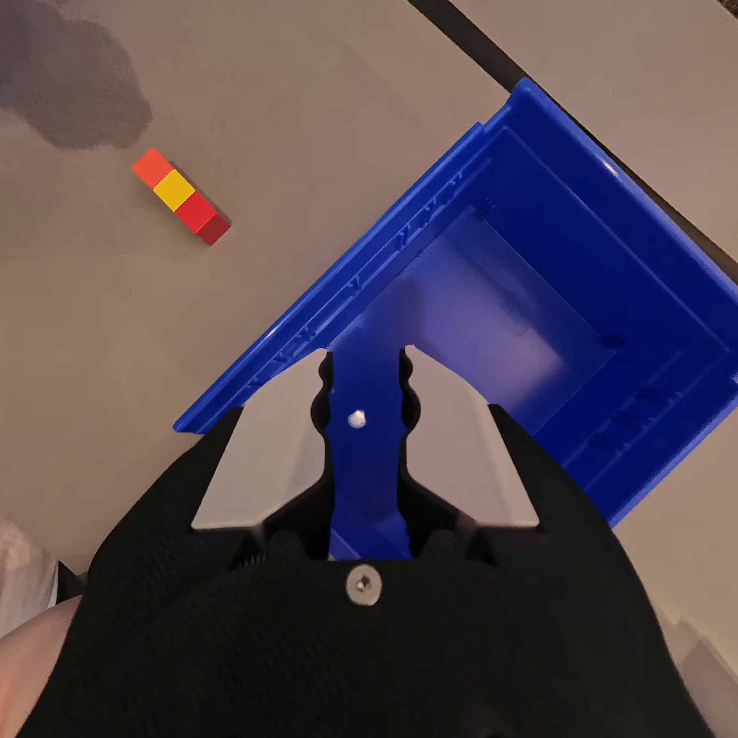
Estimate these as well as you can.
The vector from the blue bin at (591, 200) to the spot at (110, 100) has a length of 40 centimetres.
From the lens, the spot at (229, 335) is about 28 centimetres away.
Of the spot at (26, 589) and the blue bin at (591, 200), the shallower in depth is the blue bin at (591, 200).
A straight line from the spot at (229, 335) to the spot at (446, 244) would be 21 centimetres long.
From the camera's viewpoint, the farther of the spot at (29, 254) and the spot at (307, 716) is the spot at (29, 254).
